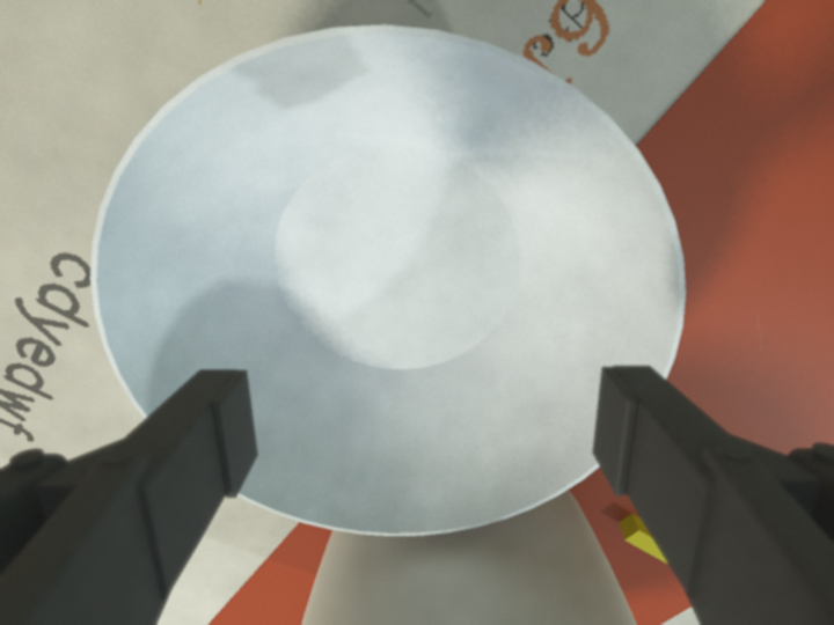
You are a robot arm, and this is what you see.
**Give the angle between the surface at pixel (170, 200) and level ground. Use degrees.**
59

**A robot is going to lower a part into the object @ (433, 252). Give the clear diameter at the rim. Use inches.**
7.0

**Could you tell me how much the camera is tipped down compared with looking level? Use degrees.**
60

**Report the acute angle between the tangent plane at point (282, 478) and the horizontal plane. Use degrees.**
64

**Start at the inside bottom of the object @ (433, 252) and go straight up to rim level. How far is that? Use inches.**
2.3

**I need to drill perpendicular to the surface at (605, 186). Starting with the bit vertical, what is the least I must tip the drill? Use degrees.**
59

